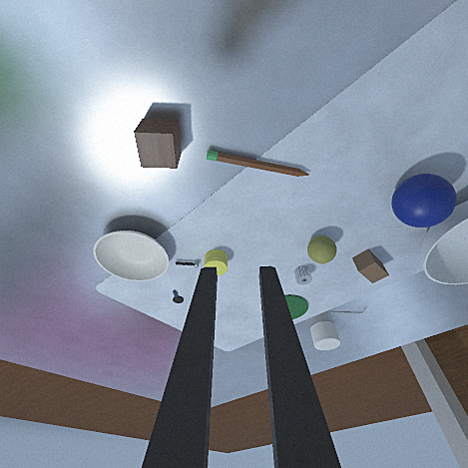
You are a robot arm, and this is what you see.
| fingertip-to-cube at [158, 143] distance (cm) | 21 |
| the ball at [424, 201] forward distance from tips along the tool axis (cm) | 18 |
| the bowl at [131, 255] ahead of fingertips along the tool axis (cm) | 22 |
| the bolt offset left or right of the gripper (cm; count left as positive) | +8 |
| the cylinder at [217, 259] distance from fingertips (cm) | 30 |
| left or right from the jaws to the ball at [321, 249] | right |
